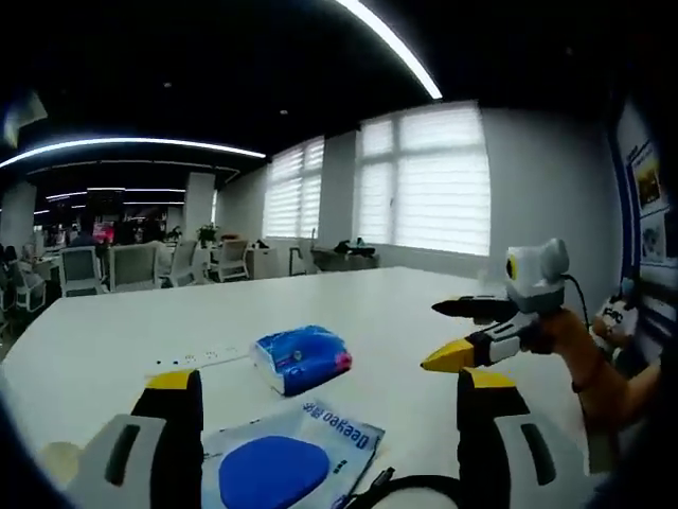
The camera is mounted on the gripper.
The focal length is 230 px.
the surface at column 229, row 224 camera range ... 19ft
depth of the surface at column 403, row 176 ... 8ft
farther item, the surface at column 191, row 276 vs the surface at column 185, row 383 ... the surface at column 191, row 276
farther target (the surface at column 335, row 190, the surface at column 379, row 247) ... the surface at column 335, row 190
